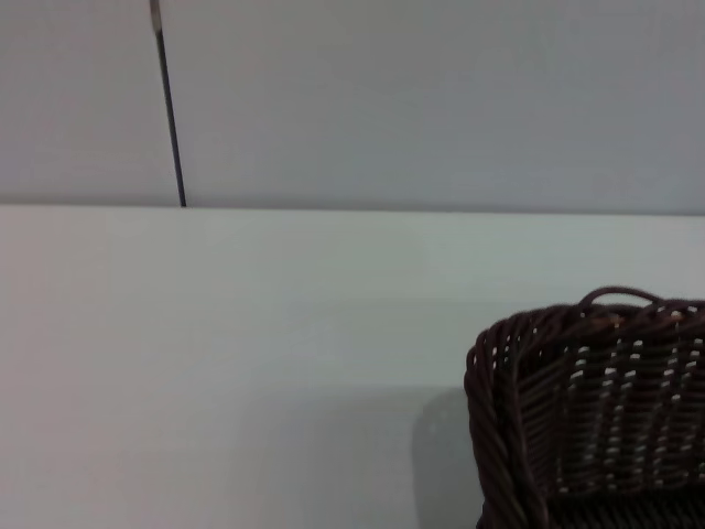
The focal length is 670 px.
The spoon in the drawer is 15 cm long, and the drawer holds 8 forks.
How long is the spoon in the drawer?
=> The spoon in the drawer is 15 cm long.
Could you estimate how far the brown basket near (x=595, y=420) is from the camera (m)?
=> 0.368
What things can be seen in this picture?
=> A dark brown wicker basket, a white surface and a pale grey wall or panel.
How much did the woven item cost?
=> The photo doesn't show its price, so I can't tell.
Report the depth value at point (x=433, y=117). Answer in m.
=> 0.540
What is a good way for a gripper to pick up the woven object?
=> Grip its rim gently.
